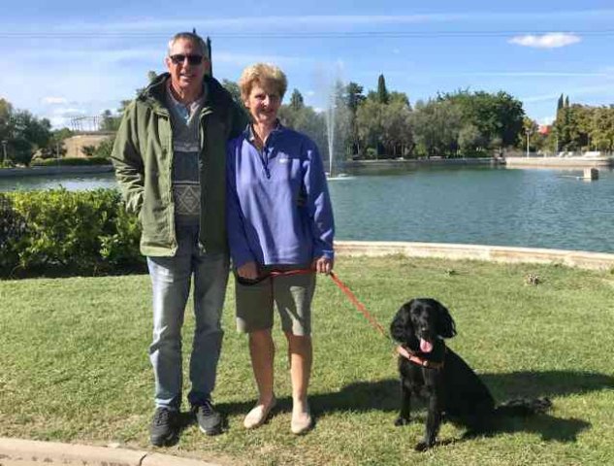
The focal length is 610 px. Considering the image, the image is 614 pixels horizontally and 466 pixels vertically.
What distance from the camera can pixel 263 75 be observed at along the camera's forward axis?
127 inches

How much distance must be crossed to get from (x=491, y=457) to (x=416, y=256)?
627 cm

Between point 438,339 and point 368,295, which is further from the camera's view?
point 368,295

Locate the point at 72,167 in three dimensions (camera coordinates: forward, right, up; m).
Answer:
(72.38, -27.90, 7.78)

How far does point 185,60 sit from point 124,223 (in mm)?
5481

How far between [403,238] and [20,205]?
1078cm

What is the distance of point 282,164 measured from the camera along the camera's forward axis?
325 cm

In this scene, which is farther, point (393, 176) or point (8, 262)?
point (393, 176)

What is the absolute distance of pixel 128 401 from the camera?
4027 mm

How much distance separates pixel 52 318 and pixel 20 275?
117 inches

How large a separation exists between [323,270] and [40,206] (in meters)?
6.16

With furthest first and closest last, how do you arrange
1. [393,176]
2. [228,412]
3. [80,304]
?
[393,176]
[80,304]
[228,412]

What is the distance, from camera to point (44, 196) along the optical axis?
8.36 meters

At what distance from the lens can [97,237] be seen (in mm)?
8344

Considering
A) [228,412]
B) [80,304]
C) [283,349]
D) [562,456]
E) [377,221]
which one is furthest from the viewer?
[377,221]

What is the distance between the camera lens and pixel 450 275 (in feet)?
26.2

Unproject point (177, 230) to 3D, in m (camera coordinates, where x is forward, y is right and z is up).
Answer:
(3.40, -0.73, 0.01)

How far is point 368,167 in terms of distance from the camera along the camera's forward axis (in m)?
70.2

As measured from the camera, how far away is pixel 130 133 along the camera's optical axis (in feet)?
11.2

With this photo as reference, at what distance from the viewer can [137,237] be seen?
8.41 meters

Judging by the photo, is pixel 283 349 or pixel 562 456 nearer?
pixel 562 456

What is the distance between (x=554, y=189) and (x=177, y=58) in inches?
1391

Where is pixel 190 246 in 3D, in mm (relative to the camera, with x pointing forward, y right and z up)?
(3463, -662, -74)
